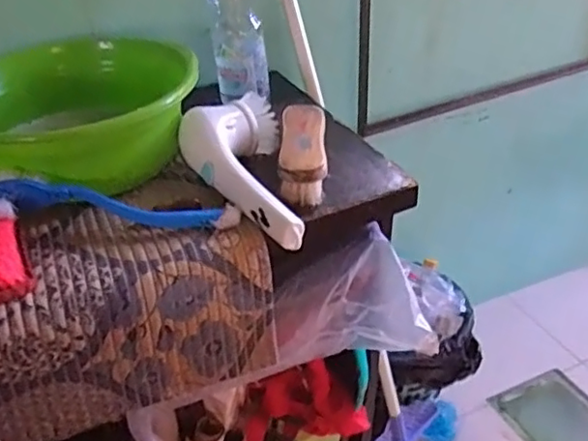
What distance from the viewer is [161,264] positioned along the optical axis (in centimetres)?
58.8

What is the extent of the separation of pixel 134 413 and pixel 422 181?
0.92m

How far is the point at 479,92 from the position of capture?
125.4 centimetres

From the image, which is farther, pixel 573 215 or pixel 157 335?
pixel 573 215

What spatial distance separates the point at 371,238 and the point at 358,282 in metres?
0.06

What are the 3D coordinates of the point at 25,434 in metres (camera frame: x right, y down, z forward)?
(-0.253, 0.202, 0.592)

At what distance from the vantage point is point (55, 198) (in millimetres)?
627

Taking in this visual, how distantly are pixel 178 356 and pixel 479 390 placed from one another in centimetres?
95.5

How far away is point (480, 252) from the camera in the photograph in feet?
5.05

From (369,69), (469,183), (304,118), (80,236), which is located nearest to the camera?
(80,236)

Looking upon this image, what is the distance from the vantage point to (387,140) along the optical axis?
1303 mm

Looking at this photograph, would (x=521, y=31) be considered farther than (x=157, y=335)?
Yes

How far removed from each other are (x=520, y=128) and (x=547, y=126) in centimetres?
8.1

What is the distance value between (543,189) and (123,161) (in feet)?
3.87

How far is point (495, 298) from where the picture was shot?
161.4 cm

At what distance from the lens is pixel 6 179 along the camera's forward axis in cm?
61.7

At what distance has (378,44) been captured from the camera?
3.420 feet

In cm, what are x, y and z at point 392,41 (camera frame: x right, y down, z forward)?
(16.9, -30.9, 106.4)

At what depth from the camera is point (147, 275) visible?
0.58 m

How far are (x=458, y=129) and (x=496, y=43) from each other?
204 mm

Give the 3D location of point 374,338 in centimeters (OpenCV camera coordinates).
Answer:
(10.0, 14.5, 76.2)

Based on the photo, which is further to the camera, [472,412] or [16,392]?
[472,412]

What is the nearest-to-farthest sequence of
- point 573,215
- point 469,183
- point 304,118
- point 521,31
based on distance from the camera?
point 304,118, point 521,31, point 469,183, point 573,215
